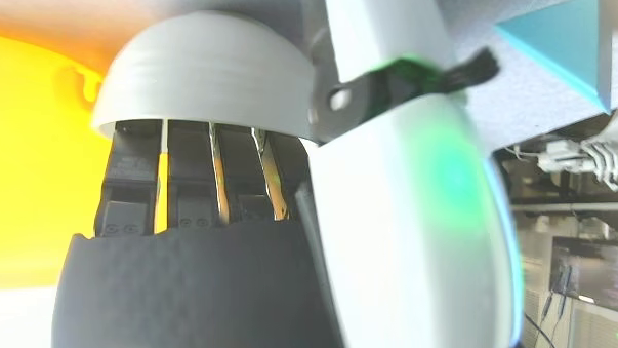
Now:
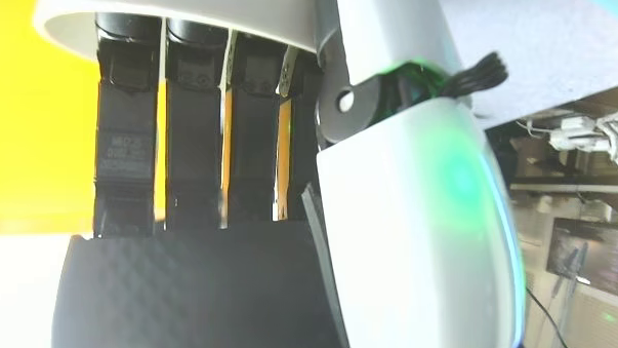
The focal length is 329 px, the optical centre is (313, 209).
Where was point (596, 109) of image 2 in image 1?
[579, 132]
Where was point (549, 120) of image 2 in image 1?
[535, 144]
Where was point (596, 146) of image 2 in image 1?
[584, 167]
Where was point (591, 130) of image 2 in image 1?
[577, 152]
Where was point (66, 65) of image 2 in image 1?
[76, 130]
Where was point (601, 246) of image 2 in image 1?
[601, 264]
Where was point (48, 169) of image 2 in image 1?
[61, 223]
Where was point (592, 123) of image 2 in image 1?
[577, 145]
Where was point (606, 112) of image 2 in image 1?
[588, 134]
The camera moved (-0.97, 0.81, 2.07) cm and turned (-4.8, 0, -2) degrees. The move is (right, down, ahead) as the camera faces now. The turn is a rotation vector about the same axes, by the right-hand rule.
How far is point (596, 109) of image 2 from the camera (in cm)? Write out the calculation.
Same point in image 1: (579, 132)
Lens distortion: too large to triangulate
Depth ≈ 77.7 cm
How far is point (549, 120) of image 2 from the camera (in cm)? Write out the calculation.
Same point in image 1: (535, 144)
Lens distortion: too large to triangulate
Depth ≈ 88.2 cm
